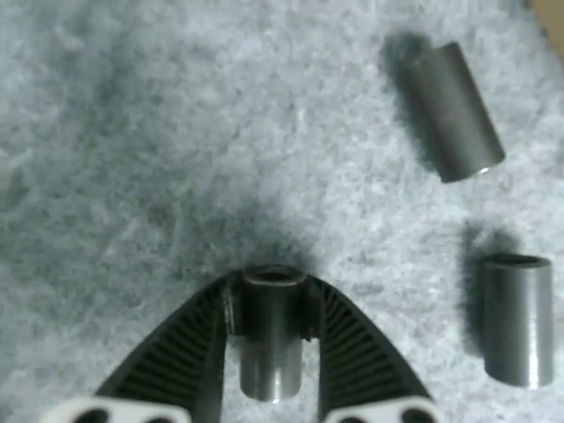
camera to pixel (367,107) distance pls
Tell me briefly.
Looks like 11.2 cm.
At what distance from the camera does the dark sleeve seen at (269,339) appear? Tell me briefly.
10.4 cm from the camera.
Along the viewing direction, how far away is pixel (269,389)? Tell me briefly.
Pixel (269,389) sits about 10.6 cm away.
What distance separates pixel (515,95) from the camera? Tell me briefly.
I'd estimate 11.2 cm.
Given pixel (454,357) and pixel (177,393), return the one closer to the camera. Tell me briefly.
I'd say pixel (177,393).
Let me check the distance from pixel (454,357) to pixel (100,345). Tell me briefly.
Roughly 10.4 cm.
Tell me how far into the scene pixel (312,148) sits, measured from the camera. Tell me briefly.
The depth is 11.3 cm.
